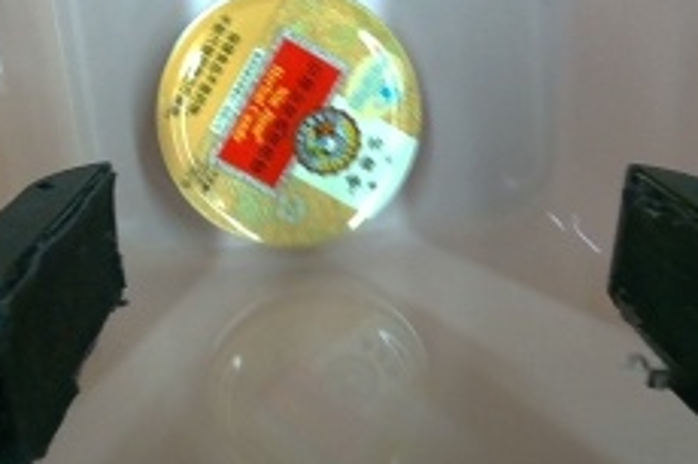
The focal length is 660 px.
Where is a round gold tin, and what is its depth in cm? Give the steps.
Pixel: (292, 113)
Edges: (159, 113), (420, 113)
Span in the image = 420 - 159 = 261 px
Real span ≈ 6.8 cm
Distance from the camera = focal length · real span / span in the image = 660 · 6.8 / 261 = 17.2 cm
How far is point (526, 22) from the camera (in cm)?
19.5
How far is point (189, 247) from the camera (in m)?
0.201
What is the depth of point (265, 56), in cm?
16.9
